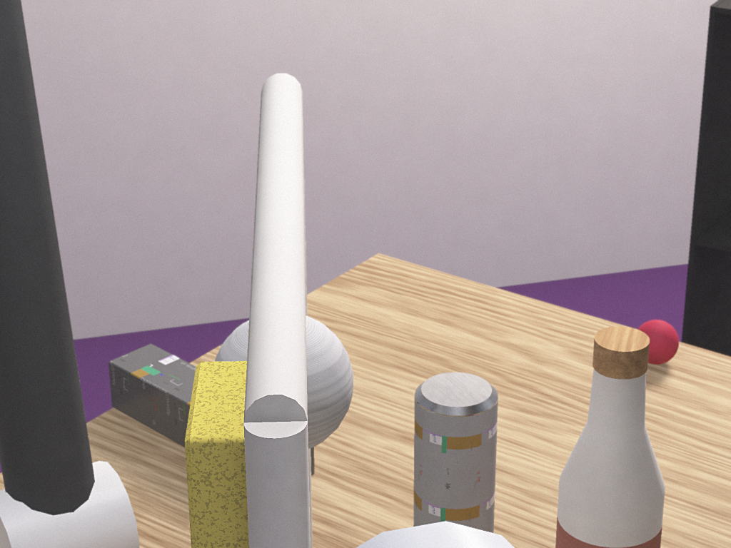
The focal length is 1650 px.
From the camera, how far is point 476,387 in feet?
3.447

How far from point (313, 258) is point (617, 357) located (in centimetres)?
250.9

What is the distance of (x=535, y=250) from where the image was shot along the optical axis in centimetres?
351.6

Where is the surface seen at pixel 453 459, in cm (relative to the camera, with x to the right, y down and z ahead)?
(5.6, 11.7, 104.1)

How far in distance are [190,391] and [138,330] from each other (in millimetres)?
2137

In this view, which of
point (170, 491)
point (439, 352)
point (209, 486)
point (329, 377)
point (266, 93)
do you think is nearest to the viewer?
point (209, 486)

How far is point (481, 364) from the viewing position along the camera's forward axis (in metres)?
1.361

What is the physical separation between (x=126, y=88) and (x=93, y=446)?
196.3 centimetres

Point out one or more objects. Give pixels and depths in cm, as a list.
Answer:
- bottle (613,455): 91.1 cm

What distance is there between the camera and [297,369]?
0.598m

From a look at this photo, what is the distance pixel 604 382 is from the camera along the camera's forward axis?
0.900 meters

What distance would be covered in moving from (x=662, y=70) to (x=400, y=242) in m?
0.648

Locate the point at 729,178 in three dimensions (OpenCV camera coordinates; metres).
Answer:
(0.500, -0.132, 2.265)

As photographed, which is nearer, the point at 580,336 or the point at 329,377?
the point at 329,377

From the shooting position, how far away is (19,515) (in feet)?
3.037

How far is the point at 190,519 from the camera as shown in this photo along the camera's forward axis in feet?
1.989

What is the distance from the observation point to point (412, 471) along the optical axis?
1.212m

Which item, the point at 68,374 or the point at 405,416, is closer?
the point at 68,374
